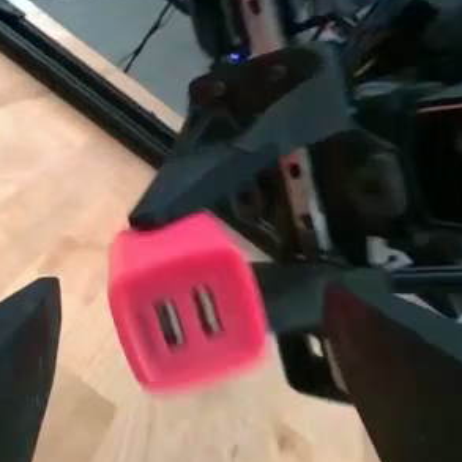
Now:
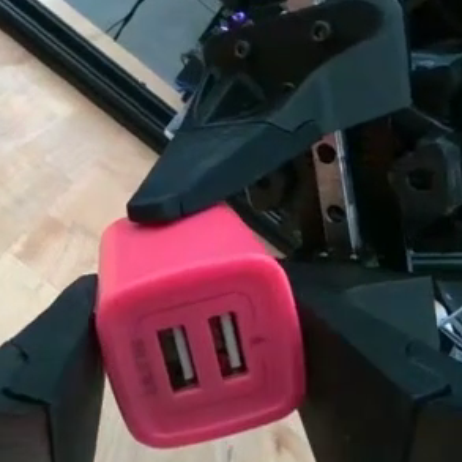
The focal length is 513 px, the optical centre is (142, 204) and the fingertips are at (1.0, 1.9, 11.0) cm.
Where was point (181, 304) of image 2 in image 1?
[168, 283]
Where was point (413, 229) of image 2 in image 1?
[372, 230]
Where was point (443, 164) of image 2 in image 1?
[387, 174]
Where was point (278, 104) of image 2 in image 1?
[244, 132]
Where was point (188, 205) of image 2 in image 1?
[175, 212]
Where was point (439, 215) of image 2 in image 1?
[387, 216]
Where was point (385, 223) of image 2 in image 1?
[349, 227]
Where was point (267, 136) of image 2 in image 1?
[235, 157]
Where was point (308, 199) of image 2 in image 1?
[284, 210]
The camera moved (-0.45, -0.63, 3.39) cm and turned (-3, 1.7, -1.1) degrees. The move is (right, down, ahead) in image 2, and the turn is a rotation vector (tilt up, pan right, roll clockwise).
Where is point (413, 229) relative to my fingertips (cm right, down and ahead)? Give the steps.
Same point in image 1: (372, 230)
Lens distortion: small
With the camera's turn undone = (372, 230) rotated by (3, -1.7, 1.1) degrees = (353, 207)
Disparity in x = 353 - 413 = -60 px
Pixels from centre = 353 - 142 = 211 px
Depth = (focal length * move right - pixels from centre * move ahead) / disparity = (513 * (-0.45) - 211 * 3.39) / (-60) = (-230.85 - 715.29) / (-60) = -946.14 / (-60) = 15.8 cm
Right of the camera = (x - centre x) * depth / focal length = (413 - 142) * 15.8 / 513 = 8.3 cm
Down from the camera = (y - centre y) * depth / focal length = (229 - 204) * 15.8 / 513 = 0.8 cm
Offset = (right, down, depth) - fingertips = (8.3, 0.8, 15.8) - (1.0, 1.9, 11.0) = (7.3, -1.1, 4.8) cm
Is that point where the fingertips would close? no
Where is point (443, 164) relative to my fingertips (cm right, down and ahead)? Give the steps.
Same point in image 1: (387, 174)
Lens distortion: small
With the camera's turn undone = (387, 174) rotated by (3, -1.7, 1.1) degrees = (370, 152)
Disparity in x = 370 - 443 = -73 px
Pixels from centre = 370 - 142 = 228 px
Depth = (focal length * move right - pixels from centre * move ahead) / disparity = (513 * (-0.45) - 228 * 3.39) / (-73) = (-230.85 - 772.92) / (-73) = -1003.77 / (-73) = 13.8 cm
Right of the camera = (x - centre x) * depth / focal length = (443 - 142) * 13.8 / 513 = 8.1 cm
Down from the camera = (y - centre y) * depth / focal length = (164 - 204) * 13.8 / 513 = -1.1 cm
Offset = (right, down, depth) - fingertips = (8.1, -1.1, 13.8) - (1.0, 1.9, 11.0) = (7.1, -3.0, 2.8) cm
Is that point where the fingertips would close? no
